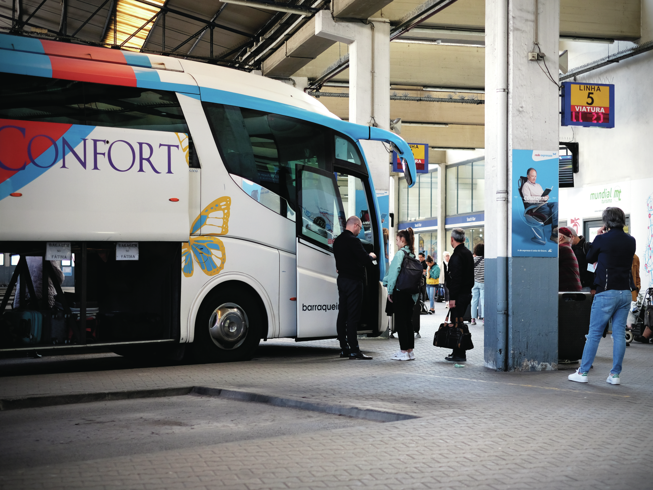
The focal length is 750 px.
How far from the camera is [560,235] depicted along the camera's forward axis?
35.0ft

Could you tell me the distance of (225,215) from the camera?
9.82 m

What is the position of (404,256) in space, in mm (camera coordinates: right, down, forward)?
(1067, 160, 10239)

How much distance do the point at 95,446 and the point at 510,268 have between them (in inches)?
226

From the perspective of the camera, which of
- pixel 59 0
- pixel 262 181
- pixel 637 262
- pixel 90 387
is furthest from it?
pixel 59 0

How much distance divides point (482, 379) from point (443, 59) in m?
15.0

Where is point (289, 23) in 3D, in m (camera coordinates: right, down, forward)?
(-0.87, -5.25, 17.71)

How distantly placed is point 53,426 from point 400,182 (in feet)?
123

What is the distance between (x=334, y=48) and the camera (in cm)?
2064

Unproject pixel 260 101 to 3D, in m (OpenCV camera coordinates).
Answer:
(-0.91, -1.98, 10.33)

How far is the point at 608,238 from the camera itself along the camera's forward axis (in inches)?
322

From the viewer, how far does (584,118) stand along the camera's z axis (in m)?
16.0

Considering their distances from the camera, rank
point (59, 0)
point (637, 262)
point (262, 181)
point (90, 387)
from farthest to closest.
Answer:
point (59, 0) > point (637, 262) > point (262, 181) > point (90, 387)

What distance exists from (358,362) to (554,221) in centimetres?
321

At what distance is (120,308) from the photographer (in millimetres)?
9279

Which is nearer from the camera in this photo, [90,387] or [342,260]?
[90,387]

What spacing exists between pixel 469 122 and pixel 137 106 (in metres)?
20.1

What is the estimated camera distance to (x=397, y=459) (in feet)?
15.9

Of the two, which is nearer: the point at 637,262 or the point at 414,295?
the point at 414,295

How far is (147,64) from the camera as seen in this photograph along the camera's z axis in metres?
9.55

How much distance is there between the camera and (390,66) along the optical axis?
18.6 metres

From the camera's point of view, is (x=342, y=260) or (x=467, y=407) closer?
(x=467, y=407)

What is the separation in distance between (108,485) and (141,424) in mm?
2034
